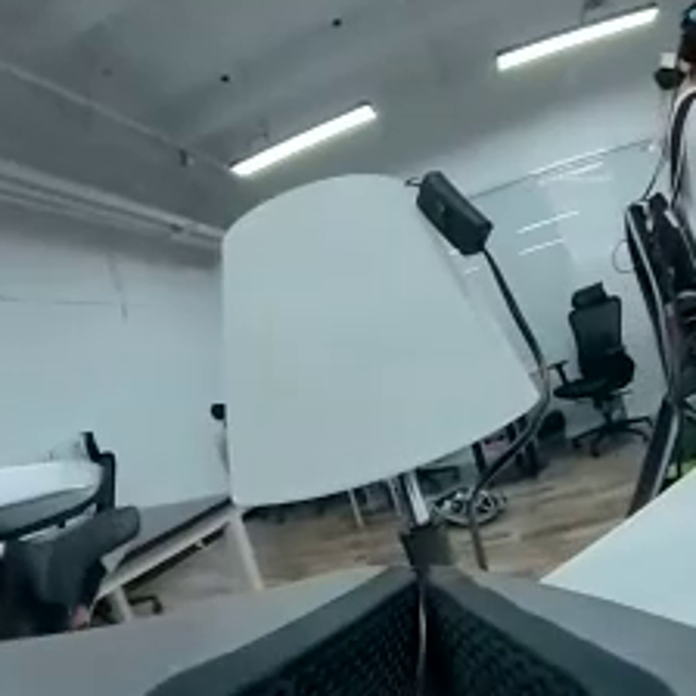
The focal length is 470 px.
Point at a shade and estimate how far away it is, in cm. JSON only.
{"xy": [365, 368], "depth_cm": 24.0}
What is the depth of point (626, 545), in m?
0.477
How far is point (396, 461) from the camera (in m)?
0.223
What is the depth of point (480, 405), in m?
0.242
